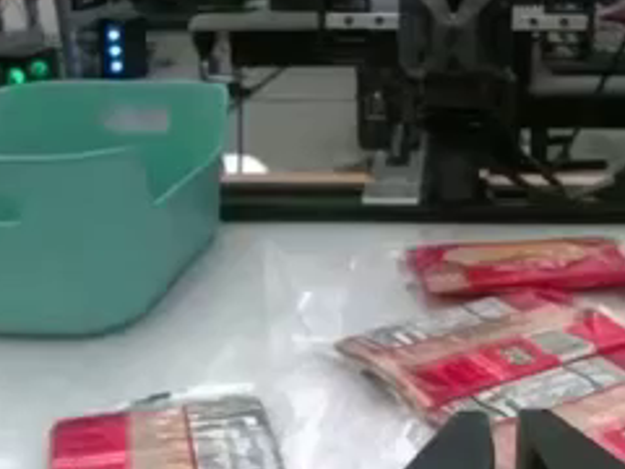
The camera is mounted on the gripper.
farther from camera: the spot at pixel (152, 332) than the spot at pixel (266, 209)? True or false?
Answer:
False
delta depth the spot at pixel (605, 66) vs the spot at pixel (462, 259)? Reply in plain English.
Answer:
Along the optical axis, the spot at pixel (605, 66) is offset behind the spot at pixel (462, 259) by 455 mm.
distance from camera to the spot at pixel (621, 405)? Reply in plain English.
Answer:
The spot at pixel (621, 405) has a depth from the camera of 409 mm.
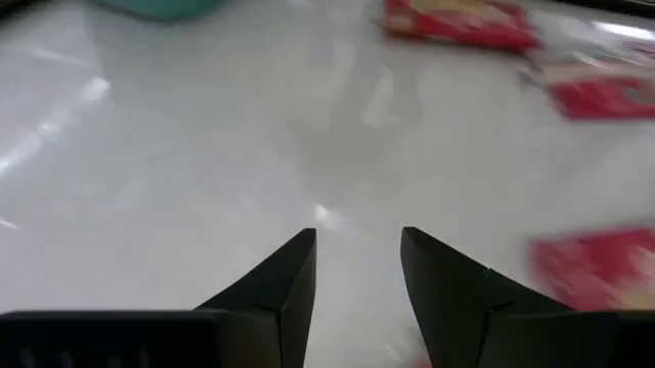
farther from camera: the spot at pixel (272, 293) than the spot at pixel (131, 32)? True or false?
Answer:
False
delta depth the spot at pixel (466, 52) vs the spot at pixel (516, 285)? Reply in plain English.
Answer:
Along the optical axis, the spot at pixel (466, 52) is offset behind the spot at pixel (516, 285) by 271 mm.
distance from camera to the spot at pixel (194, 71)? Reply in plain English.
Answer:
The spot at pixel (194, 71) has a depth from the camera of 291 mm.
